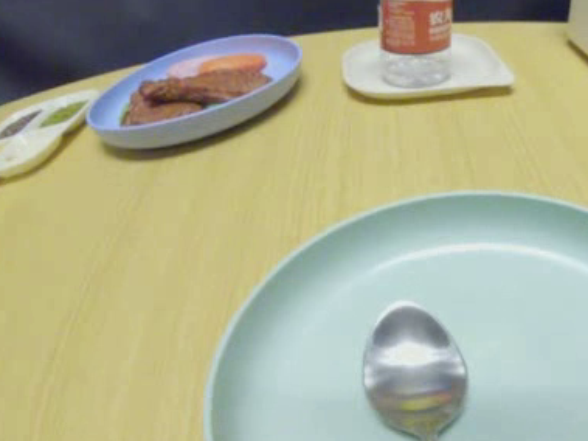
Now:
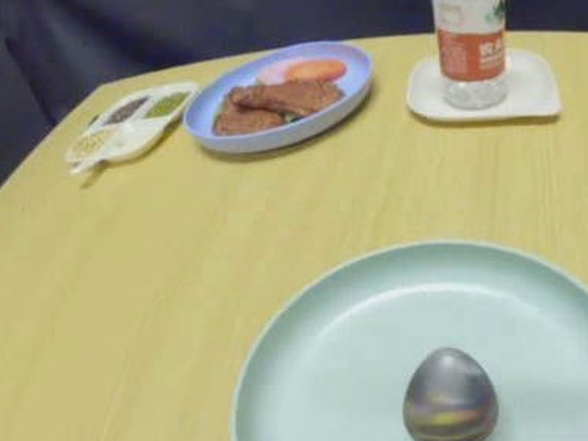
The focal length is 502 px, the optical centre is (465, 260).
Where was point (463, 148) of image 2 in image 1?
[417, 122]
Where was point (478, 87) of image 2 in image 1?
[422, 64]
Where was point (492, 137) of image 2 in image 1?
[447, 110]
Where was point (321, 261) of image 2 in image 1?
[282, 246]
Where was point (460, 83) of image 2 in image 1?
[405, 58]
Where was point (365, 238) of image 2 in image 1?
[330, 216]
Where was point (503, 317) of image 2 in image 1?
[533, 277]
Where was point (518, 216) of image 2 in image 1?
[503, 179]
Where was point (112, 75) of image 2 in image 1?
out of view
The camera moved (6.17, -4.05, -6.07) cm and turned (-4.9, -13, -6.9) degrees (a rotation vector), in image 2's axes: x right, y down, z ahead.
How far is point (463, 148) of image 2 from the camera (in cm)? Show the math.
In image 1: (417, 122)
Lens distortion: too large to triangulate
Estimated depth ~ 40.5 cm
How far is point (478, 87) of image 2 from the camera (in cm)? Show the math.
In image 1: (422, 64)
Lens distortion: too large to triangulate
Estimated depth ~ 41.9 cm
